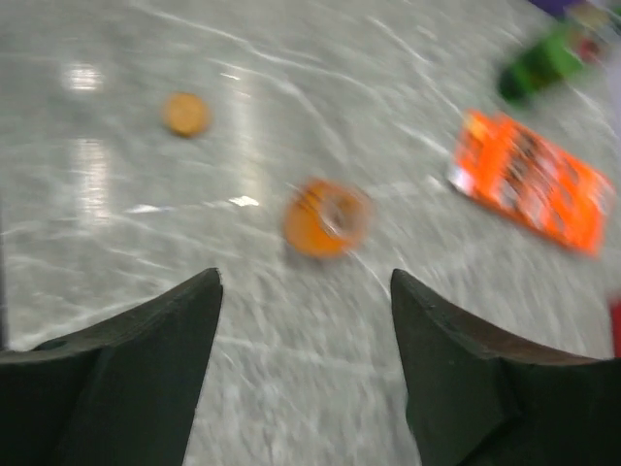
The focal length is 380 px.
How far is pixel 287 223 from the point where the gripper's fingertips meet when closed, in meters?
0.214

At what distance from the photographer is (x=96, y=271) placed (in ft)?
1.088

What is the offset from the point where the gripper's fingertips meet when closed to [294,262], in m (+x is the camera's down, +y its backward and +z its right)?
(0.013, -0.230, -0.018)

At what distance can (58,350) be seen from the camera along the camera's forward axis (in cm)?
7.0

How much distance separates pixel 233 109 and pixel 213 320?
281 mm

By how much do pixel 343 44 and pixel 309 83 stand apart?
0.202 feet

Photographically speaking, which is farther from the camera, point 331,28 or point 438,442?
point 331,28

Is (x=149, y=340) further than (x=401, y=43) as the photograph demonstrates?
No

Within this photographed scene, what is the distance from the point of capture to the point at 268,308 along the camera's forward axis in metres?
0.369

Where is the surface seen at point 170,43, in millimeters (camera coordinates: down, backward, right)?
(-179, -361, -141)

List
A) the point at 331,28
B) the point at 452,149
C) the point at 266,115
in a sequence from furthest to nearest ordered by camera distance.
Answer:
the point at 452,149 > the point at 331,28 > the point at 266,115

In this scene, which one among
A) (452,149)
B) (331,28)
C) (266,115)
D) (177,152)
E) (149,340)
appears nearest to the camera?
(149,340)

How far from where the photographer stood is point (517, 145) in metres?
0.430

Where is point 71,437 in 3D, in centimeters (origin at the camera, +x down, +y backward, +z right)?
(3.5, -6.5, -4.2)

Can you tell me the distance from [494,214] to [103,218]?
41.2 cm

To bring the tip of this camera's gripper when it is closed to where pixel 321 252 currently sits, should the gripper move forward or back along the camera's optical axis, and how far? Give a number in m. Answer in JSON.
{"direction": "forward", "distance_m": 0.165}

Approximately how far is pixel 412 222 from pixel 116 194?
295 millimetres

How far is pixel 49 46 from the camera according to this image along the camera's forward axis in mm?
334

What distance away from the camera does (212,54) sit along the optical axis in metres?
0.371

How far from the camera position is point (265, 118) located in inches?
14.99

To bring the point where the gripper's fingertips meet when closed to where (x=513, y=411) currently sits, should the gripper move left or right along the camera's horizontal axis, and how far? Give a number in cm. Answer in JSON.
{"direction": "right", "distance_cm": 3.4}

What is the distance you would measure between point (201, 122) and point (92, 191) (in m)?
0.114

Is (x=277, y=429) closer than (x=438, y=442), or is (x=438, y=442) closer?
(x=438, y=442)

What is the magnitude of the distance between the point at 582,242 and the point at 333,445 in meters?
0.365

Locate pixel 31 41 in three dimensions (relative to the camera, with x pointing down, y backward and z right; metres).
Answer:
(-0.165, -0.330, -0.250)

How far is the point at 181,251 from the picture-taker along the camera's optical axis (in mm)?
352

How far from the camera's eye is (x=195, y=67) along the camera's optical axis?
0.366m
